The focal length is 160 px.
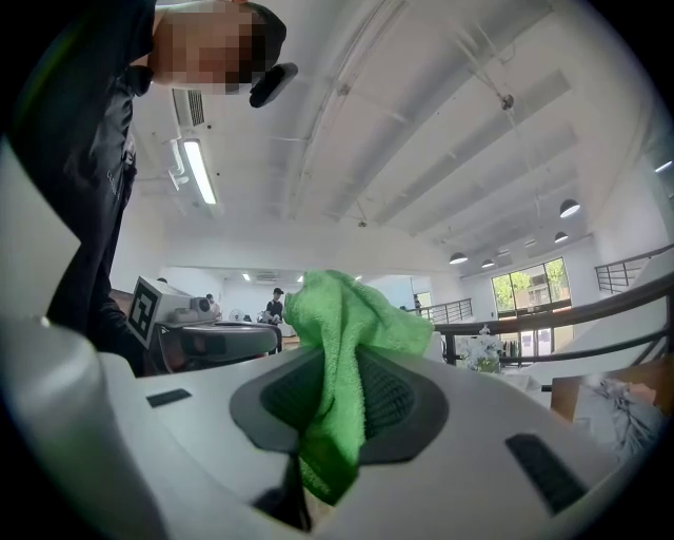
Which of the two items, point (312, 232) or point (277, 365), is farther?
point (312, 232)

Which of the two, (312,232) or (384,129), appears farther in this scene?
(312,232)

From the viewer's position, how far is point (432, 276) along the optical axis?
16.117ft

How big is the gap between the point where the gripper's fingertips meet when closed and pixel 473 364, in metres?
0.522

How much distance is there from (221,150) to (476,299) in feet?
26.909

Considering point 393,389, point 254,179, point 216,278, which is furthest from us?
point 216,278

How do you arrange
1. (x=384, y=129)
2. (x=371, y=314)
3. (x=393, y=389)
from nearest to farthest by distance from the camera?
1. (x=393, y=389)
2. (x=371, y=314)
3. (x=384, y=129)

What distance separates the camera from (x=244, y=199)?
2.818 m

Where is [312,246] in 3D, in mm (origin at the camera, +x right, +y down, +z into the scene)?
(-638, -505, 3618)

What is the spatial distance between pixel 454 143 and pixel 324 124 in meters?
2.222

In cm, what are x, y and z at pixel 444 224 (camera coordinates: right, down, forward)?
(299.0, -125.2, 396.2)

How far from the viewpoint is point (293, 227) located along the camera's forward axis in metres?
3.567

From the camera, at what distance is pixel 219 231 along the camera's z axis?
9.858ft

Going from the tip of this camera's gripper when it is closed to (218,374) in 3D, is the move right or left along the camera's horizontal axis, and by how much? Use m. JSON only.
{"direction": "left", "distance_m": 0.049}

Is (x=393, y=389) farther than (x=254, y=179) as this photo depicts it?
No

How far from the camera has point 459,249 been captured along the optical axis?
4992 millimetres

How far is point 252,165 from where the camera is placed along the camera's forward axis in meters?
2.149

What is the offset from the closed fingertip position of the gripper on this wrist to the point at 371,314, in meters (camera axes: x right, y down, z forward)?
(0.029, -0.020, 0.001)

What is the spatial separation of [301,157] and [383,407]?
2.879 meters

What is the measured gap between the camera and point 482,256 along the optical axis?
14.929 ft

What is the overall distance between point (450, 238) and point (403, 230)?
5.435 ft

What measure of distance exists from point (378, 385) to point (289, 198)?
345.8 centimetres

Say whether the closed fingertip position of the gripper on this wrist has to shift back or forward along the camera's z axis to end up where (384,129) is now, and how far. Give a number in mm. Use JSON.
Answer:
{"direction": "forward", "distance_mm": 1740}

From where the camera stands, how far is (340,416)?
0.277 feet

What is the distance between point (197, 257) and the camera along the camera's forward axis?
275.0 cm

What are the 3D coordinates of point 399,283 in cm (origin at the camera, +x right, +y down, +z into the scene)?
(213.0, 53.7, 544.1)

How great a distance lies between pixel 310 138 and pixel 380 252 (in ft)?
10.171
